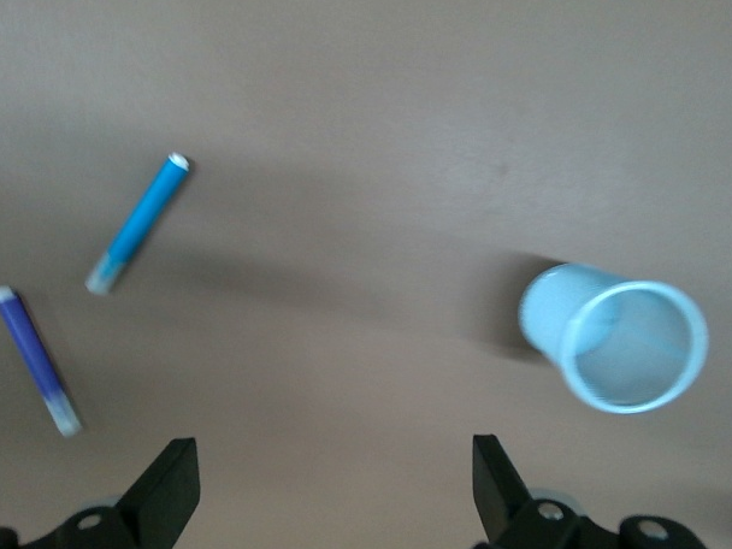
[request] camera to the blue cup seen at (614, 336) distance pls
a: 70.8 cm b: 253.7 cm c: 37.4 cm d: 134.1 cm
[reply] c
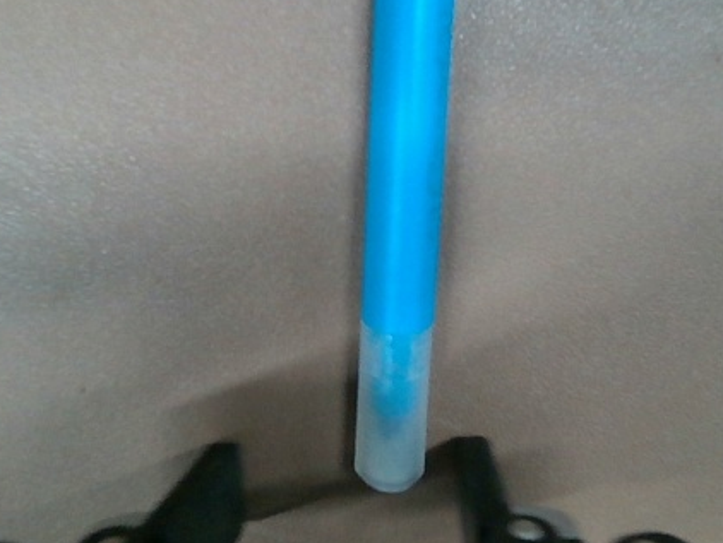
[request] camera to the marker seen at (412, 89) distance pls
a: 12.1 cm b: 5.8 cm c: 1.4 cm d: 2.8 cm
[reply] a
